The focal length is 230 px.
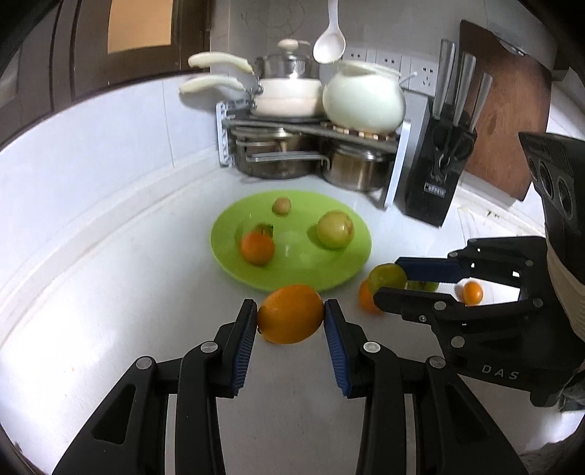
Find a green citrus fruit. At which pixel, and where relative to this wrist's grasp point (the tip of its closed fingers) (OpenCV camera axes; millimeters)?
(386, 276), offset (66, -16, 14)

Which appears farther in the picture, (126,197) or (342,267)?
(126,197)

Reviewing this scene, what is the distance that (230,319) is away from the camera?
0.719 feet

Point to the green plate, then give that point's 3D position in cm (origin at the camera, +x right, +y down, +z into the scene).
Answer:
(333, 272), at (4.9, 2.8, 25.6)

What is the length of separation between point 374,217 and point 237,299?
10.71 inches

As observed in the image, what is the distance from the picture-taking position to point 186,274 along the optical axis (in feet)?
0.86

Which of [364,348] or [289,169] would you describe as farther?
[289,169]

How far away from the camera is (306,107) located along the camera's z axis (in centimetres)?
37.8

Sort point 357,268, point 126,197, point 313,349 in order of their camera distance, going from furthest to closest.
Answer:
point 126,197
point 357,268
point 313,349

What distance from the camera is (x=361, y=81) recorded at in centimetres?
27.0

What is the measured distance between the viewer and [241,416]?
0.15m

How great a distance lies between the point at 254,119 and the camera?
0.40 m

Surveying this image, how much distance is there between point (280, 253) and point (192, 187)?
285mm

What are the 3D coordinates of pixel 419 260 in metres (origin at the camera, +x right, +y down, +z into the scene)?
(0.093, 0.008, 0.144)

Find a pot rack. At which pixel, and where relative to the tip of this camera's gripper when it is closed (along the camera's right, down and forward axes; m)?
(310,128), offset (0.037, -0.247, 0.228)

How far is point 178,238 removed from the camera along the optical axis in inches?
12.38

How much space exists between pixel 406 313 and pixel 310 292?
5.9cm

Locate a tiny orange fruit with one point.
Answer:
(472, 292)

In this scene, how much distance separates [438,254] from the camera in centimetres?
30.7

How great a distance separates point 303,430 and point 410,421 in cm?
9.6

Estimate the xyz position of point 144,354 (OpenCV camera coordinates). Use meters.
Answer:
(-0.148, 0.107, 0.175)
